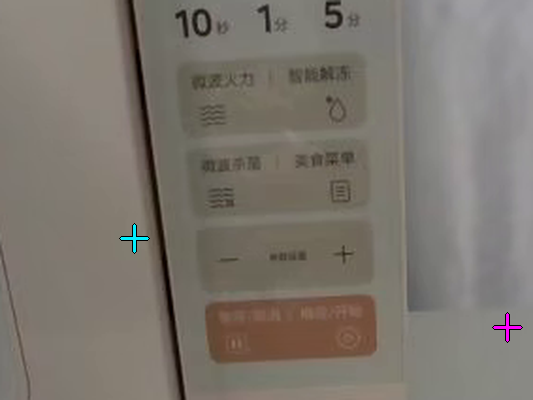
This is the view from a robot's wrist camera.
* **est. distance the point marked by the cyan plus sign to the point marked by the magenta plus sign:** 28.5 centimeters
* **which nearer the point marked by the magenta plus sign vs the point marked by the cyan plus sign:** the point marked by the cyan plus sign
